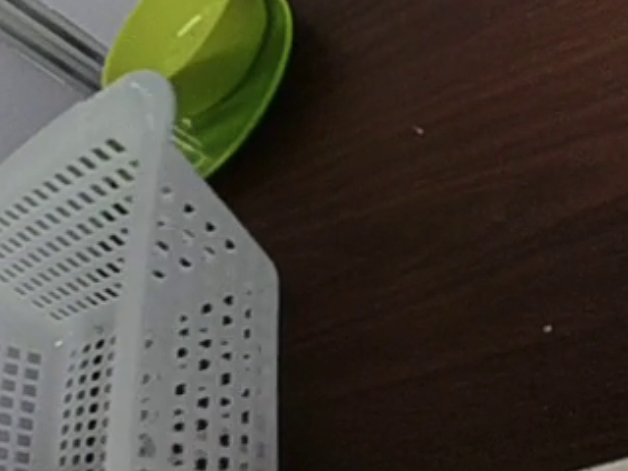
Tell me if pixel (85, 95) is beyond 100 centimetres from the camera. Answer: No
